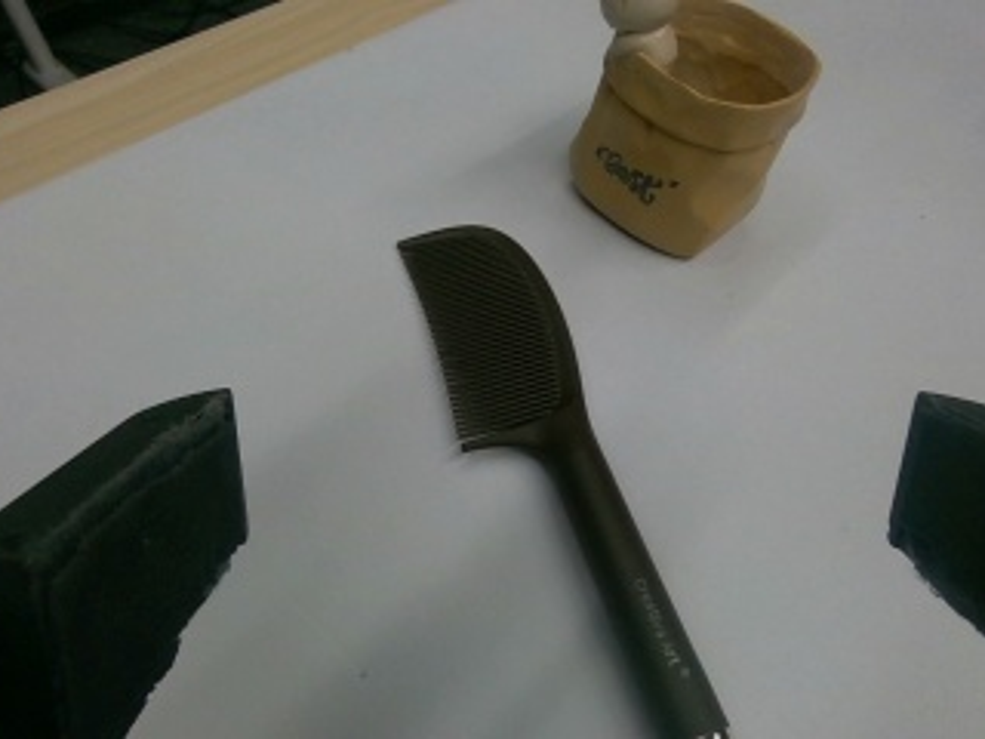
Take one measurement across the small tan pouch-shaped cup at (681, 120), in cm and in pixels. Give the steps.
Real size ≈ 7.2 cm
Edge pixels: (599, 86), (773, 158)
Size in pixels = √((773 − 599)² + (158 − 86)²) = 188 px
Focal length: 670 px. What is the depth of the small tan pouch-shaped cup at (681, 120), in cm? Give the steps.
Distance = focal length × real size / size in pixels = 670 × 7.2 / 188 = 25.7 cm
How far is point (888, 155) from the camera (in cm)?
34.7
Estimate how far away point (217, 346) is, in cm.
25.1
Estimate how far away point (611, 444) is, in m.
0.240
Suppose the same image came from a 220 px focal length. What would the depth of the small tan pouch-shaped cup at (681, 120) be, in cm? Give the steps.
Distance = focal length × real size / size in pixels = 220 × 7.2 / 188 = 8.4 cm
